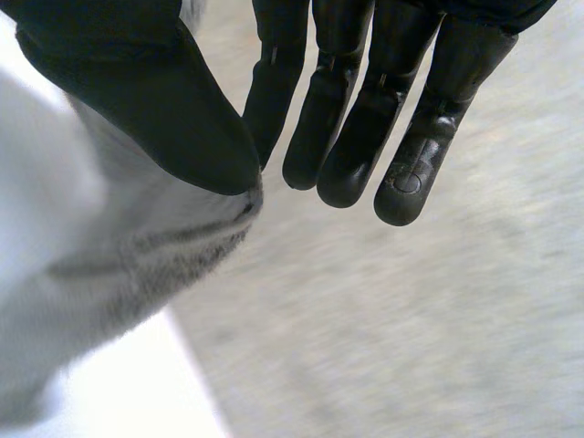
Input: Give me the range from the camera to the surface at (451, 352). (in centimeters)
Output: Roughly 55.5 centimeters.
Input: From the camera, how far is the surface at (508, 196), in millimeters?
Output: Roughly 591 millimeters.
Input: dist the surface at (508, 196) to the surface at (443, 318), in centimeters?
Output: Roughly 23.0 centimeters.
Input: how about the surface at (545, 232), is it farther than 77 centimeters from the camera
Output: No.
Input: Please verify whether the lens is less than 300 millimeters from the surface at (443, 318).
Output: No.
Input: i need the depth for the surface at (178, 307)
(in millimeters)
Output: Roughly 618 millimeters.
